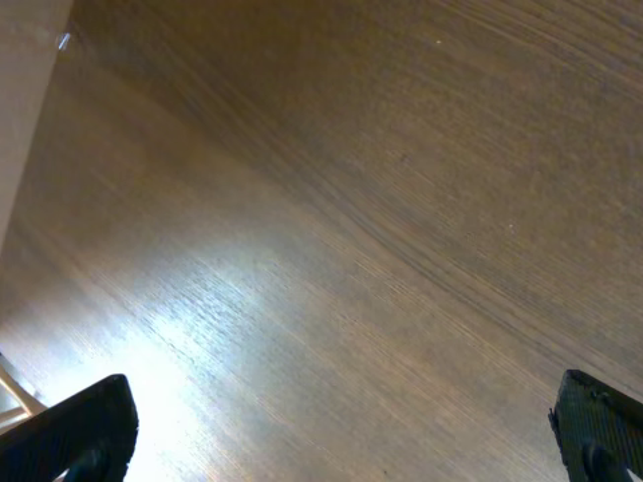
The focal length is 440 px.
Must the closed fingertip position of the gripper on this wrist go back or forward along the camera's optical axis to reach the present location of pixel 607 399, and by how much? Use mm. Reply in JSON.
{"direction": "back", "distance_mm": 21}

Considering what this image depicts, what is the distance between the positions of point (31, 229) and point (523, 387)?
0.524 m

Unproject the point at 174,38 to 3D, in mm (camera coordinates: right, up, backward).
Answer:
(-128, 178, -390)

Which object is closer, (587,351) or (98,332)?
(587,351)

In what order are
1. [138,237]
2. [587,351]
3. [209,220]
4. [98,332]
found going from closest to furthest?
[587,351], [209,220], [138,237], [98,332]

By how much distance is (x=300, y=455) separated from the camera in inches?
14.96

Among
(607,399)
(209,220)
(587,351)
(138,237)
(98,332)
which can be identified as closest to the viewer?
(607,399)

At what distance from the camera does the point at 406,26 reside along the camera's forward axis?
0.299 meters

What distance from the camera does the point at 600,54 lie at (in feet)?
0.818

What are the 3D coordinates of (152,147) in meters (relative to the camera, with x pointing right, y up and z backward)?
(-0.157, 0.086, -0.414)

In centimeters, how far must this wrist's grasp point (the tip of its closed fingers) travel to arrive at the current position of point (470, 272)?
22.6

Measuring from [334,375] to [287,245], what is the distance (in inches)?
4.45

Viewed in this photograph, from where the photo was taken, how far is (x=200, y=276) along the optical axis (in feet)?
1.330

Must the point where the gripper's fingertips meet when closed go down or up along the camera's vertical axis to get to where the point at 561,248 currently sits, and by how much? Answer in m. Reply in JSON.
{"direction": "up", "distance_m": 0.029}

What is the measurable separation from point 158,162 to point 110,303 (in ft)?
0.529

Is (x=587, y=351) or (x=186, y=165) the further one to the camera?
(x=186, y=165)

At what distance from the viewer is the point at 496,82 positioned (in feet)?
0.909

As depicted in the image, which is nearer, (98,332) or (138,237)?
(138,237)

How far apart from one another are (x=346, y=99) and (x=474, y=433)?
0.864 feet

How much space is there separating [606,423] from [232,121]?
350mm

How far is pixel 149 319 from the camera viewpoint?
44.1cm

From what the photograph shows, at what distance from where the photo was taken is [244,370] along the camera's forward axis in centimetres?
39.6

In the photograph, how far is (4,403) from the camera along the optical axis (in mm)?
562

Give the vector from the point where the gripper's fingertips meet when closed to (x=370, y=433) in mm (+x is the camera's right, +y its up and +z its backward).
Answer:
(34, -121, -252)

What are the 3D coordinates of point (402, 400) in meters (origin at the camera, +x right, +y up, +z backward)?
(0.063, -0.123, -0.331)

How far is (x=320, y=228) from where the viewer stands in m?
0.346

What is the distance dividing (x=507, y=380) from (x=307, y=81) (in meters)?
0.265
